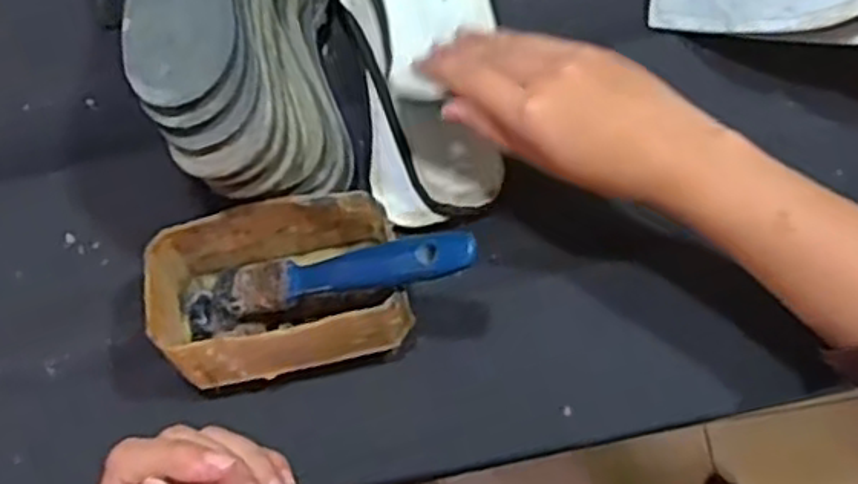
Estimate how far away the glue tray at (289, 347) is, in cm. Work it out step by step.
Edges: (143, 298), (394, 236)
Actual size across the line of sight: about 13.6 cm
Size in the image = sqrt((394 - 143)^2 + (298 - 236)^2) = 259 px
Focal length: about 890 px
Depth = focal length * actual size / size in the image = 890 * 13.6 / 259 = 46.7 cm
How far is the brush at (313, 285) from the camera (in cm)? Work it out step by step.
Edges: (184, 311), (477, 255)
Actual size across the line of sight: about 15.2 cm
Size in the image = sqrt((477 - 184)^2 + (311 - 255)^2) = 298 px
Depth = focal length * actual size / size in the image = 890 * 15.2 / 298 = 45.4 cm
